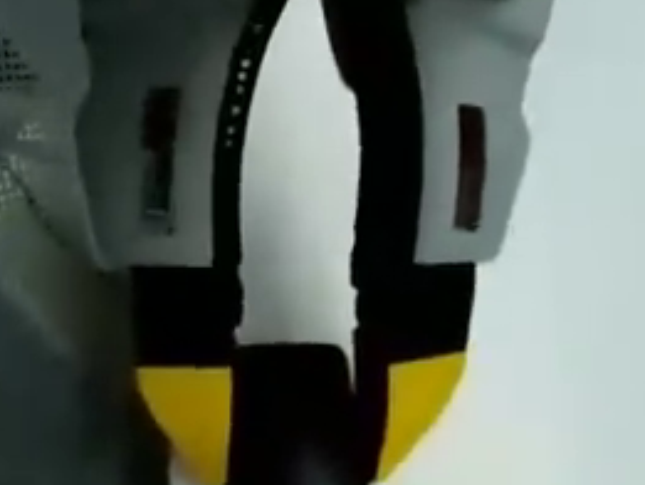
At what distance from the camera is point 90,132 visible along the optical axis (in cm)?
8.8

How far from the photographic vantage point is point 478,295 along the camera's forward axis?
18.7 centimetres

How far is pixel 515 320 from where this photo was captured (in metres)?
0.183

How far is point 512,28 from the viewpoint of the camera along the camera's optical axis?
0.093 meters

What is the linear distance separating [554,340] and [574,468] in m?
0.049

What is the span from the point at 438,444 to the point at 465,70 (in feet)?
0.369

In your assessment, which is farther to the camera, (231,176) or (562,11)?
(562,11)

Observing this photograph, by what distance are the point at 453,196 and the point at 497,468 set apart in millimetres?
97

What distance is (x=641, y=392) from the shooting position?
0.172 metres

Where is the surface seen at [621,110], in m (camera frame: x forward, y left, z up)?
(0.280, -0.183, 0.087)

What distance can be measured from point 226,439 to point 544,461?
0.107 metres

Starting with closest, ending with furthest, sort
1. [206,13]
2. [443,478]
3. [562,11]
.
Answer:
[206,13], [443,478], [562,11]

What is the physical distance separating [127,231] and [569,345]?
160 mm

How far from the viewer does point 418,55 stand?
9.4 cm

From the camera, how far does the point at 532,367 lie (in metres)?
0.172

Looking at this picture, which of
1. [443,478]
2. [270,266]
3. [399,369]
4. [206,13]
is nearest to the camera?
[206,13]

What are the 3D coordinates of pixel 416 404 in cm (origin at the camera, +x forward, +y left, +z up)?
(12.2, -2.3, -3.9)

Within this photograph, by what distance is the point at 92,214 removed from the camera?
9.4 cm

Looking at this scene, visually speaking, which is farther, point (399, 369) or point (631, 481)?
point (631, 481)

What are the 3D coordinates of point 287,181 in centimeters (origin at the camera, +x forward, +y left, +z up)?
(20.5, 1.4, 2.4)

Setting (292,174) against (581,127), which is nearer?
(292,174)

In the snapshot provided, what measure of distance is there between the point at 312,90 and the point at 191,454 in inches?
6.91

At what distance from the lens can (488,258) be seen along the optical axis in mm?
111
